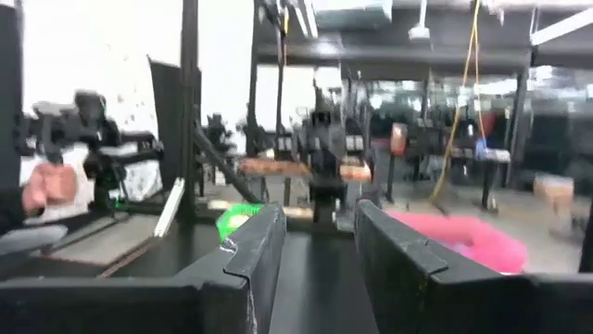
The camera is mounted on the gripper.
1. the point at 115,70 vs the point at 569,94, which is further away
the point at 569,94
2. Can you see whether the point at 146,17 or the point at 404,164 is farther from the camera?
the point at 404,164
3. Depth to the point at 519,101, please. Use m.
3.54 metres
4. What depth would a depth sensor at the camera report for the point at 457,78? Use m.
3.59 metres
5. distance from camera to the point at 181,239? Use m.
0.69 metres
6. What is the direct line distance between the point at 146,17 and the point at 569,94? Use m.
4.32 metres
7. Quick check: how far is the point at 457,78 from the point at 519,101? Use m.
0.77 metres
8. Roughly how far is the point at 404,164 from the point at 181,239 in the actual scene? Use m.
3.52 metres
